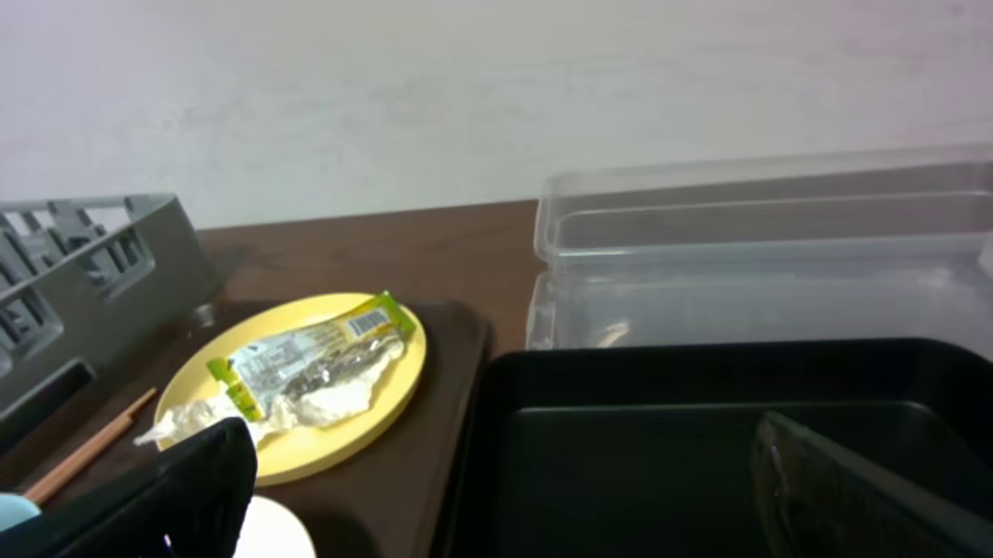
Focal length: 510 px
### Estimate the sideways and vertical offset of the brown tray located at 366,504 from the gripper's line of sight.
left by 2.7 inches, down by 6.2 inches

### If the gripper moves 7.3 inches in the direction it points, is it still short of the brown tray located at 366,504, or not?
no

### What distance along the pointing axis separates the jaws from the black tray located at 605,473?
5.3 inches

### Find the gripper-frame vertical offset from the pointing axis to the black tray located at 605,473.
down by 5.5 inches

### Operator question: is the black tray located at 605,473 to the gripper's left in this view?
no

